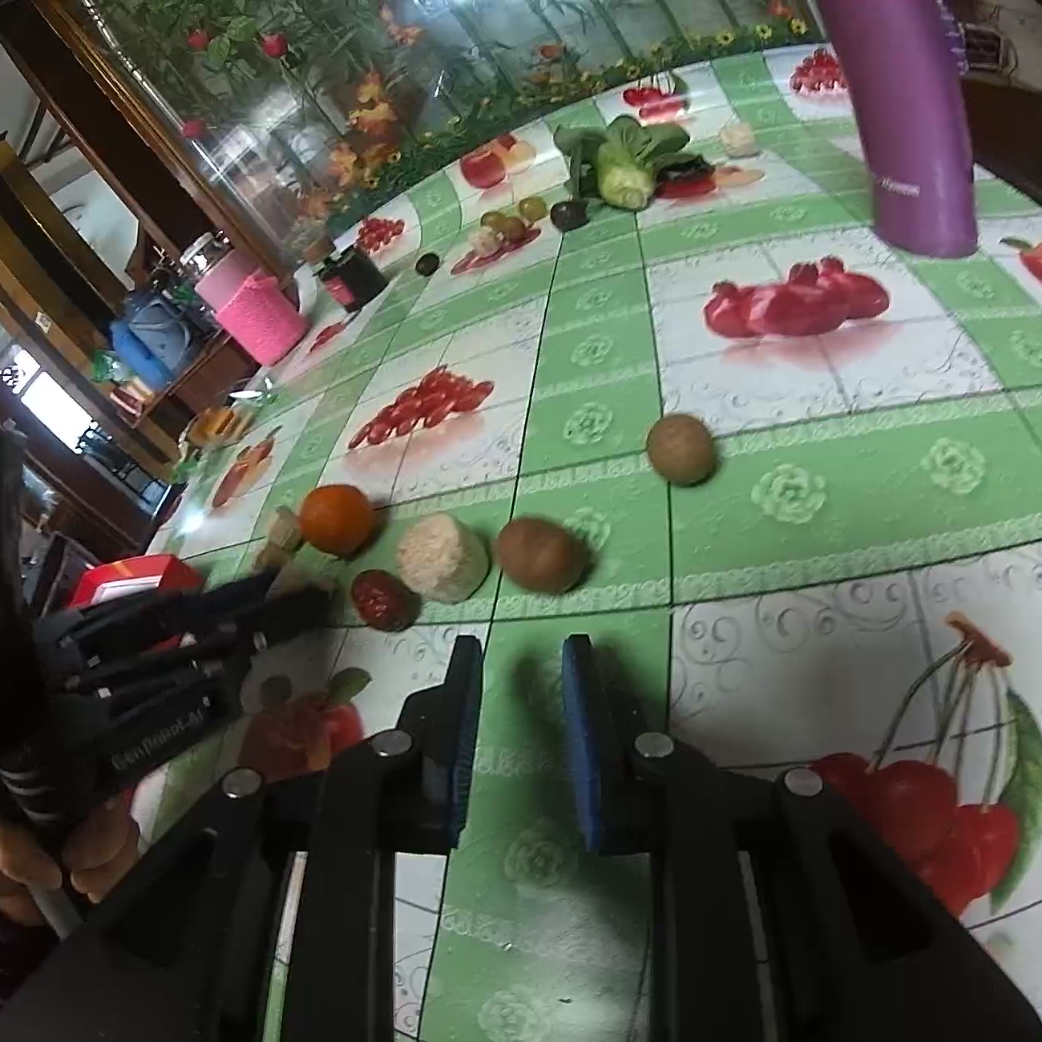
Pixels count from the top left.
Working left-to-right across the frame, which of the orange at <338, 518> and the brown round fruit at <681, 450> gets handled last, the brown round fruit at <681, 450> or the orange at <338, 518>?
A) the brown round fruit
B) the orange
Answer: A) the brown round fruit
If the image is split into two equal columns numbered 0 and 1 from the right, which holds the orange at <338, 518>, column 0 or column 1?
A) column 0
B) column 1
Answer: B) column 1
